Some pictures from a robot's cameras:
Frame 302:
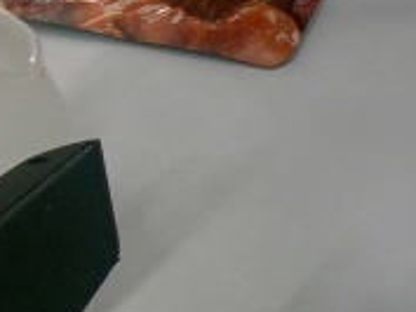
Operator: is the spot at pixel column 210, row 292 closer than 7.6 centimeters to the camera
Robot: No.
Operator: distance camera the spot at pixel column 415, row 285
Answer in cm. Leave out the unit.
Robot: 13.2
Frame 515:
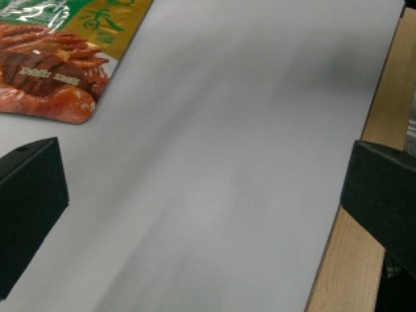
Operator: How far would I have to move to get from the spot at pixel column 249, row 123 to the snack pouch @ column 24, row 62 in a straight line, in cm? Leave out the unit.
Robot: 17.3
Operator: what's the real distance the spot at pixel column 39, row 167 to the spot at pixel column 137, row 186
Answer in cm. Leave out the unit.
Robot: 8.5
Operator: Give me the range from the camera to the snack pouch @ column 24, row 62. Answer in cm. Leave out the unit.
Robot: 20.1
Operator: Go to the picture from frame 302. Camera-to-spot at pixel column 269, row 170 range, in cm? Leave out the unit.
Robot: 16.9
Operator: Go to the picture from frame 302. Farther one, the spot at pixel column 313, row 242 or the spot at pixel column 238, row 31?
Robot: spot at pixel column 238, row 31
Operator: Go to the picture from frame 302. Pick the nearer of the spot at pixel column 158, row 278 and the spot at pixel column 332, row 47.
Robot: spot at pixel column 158, row 278
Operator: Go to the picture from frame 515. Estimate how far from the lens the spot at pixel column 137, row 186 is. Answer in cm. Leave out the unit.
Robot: 15.9
